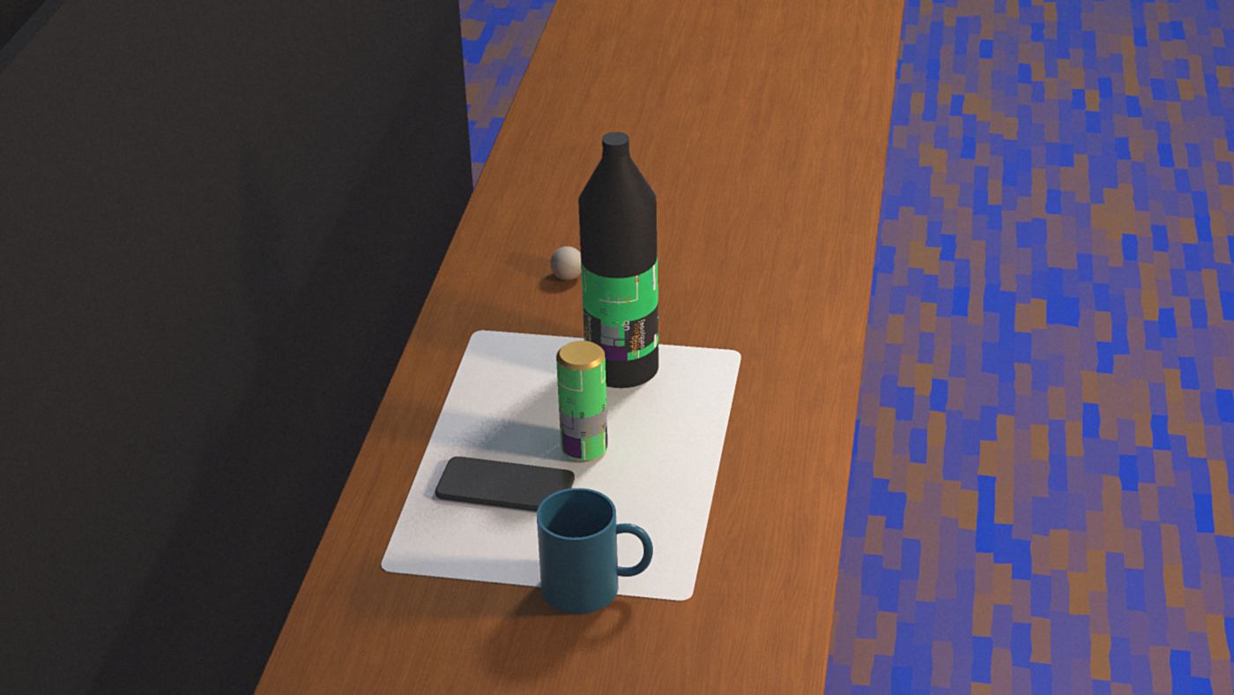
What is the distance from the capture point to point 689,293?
2.50 m

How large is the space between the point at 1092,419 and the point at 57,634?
6.754 ft

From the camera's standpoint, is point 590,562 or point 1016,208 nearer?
point 590,562

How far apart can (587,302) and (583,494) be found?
0.33 metres

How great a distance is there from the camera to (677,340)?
241.4cm

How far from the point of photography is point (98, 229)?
2.04 m

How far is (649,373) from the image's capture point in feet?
7.68

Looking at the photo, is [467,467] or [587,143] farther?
[587,143]

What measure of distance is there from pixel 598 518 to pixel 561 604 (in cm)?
9.6

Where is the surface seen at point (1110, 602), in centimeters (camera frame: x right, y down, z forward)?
(77.7, 40.2, 312.8)

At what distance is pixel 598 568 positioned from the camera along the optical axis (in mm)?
1997

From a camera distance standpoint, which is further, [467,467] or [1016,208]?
[1016,208]

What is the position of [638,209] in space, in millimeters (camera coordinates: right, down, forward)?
(24, -153, 2205)

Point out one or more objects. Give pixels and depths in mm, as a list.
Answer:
- phone (501, 482): 2186 mm
- ball (566, 263): 2498 mm

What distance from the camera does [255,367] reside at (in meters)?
2.55

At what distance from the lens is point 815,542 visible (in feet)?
6.91

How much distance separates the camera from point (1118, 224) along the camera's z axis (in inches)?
158.54

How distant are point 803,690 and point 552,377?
0.58m
